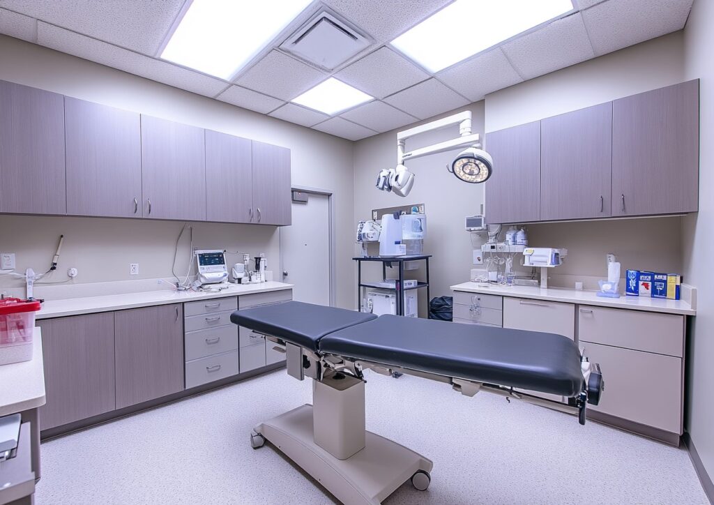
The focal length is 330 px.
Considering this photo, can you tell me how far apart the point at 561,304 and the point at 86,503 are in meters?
3.19

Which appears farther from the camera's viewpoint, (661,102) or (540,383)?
(661,102)

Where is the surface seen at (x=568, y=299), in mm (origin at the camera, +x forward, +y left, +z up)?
(2488, -1581, -352)

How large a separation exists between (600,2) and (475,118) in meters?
1.53

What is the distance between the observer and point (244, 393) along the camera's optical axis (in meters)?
2.96

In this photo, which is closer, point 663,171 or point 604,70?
point 663,171

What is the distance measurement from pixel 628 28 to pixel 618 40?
138mm

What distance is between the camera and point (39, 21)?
2.23 metres

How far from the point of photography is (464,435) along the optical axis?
228cm

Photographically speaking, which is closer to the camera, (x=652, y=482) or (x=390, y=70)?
(x=652, y=482)

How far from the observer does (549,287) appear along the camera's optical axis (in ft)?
10.2

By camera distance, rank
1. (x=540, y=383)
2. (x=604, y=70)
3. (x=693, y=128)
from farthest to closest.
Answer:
(x=604, y=70) → (x=693, y=128) → (x=540, y=383)

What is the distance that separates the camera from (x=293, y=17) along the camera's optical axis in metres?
2.24

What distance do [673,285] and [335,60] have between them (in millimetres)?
3039

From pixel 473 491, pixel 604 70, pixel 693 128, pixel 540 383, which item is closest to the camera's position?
pixel 540 383

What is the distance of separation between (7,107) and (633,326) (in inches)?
174

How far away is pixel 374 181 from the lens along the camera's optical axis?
15.4ft

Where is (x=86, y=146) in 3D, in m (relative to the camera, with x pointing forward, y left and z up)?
(2.51, 2.03, 0.79)

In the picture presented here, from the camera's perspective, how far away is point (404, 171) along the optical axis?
7.30 ft

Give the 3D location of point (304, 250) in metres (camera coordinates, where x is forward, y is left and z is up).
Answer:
(4.38, 0.69, 0.02)

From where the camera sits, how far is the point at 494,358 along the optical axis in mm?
1164

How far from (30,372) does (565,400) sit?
322 centimetres

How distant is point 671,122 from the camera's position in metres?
2.21
